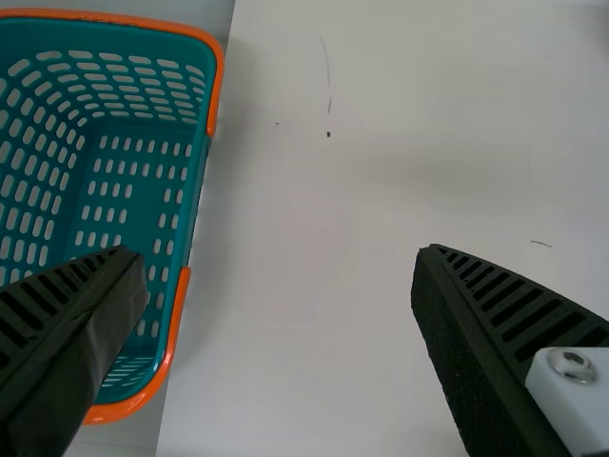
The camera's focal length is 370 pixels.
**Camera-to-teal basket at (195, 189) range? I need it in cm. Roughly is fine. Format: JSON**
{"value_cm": 33}

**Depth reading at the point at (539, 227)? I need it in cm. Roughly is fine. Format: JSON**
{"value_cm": 40}

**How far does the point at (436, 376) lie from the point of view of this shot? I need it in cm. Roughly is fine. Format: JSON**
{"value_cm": 36}

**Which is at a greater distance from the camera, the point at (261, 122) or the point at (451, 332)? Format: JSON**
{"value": "point at (261, 122)"}

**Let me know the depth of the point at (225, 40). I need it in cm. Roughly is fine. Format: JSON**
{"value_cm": 44}

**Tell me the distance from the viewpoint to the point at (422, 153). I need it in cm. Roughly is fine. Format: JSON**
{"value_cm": 42}

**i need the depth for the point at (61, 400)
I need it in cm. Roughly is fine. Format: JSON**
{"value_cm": 7}

